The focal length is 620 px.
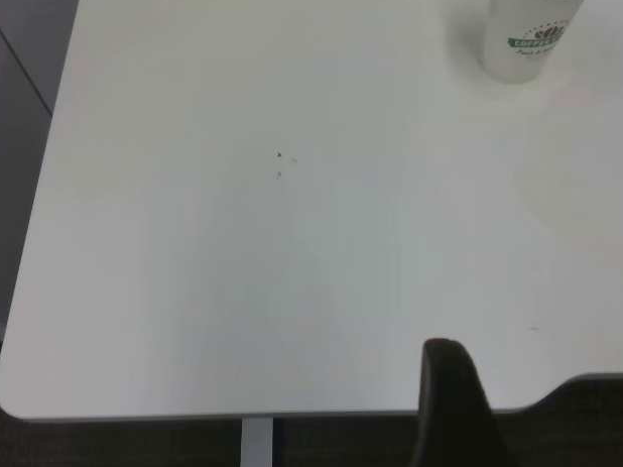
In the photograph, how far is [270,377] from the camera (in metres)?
0.474

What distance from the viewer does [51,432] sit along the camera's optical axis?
1.250 metres

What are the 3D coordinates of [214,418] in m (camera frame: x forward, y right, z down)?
(0.473, -0.074, 0.141)

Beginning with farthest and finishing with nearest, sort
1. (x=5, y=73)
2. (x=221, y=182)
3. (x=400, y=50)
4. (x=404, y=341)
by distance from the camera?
(x=5, y=73) > (x=400, y=50) > (x=221, y=182) > (x=404, y=341)

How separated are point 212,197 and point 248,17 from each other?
21.5 cm

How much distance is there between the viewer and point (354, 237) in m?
0.526

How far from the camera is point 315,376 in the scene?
47.3cm

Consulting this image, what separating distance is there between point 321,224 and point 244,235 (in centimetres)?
6.7

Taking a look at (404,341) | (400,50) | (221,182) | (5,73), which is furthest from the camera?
(5,73)

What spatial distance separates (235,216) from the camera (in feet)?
1.771

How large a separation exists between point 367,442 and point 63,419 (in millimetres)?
830

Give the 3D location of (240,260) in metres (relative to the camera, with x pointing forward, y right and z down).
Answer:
(0.520, -0.060, 0.023)

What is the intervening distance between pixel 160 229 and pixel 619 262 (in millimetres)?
384

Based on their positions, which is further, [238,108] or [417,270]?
[238,108]

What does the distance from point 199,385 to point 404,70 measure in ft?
1.162

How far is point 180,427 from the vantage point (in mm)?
1237

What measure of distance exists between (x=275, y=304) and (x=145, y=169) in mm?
179

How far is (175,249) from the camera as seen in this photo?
0.527 m

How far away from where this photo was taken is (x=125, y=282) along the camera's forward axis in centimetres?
51.5

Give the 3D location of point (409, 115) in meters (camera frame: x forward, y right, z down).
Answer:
(0.582, 0.092, -0.111)

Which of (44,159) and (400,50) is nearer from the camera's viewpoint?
(44,159)

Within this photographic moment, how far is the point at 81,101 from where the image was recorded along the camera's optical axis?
60.4cm

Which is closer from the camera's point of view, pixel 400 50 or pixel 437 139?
pixel 437 139
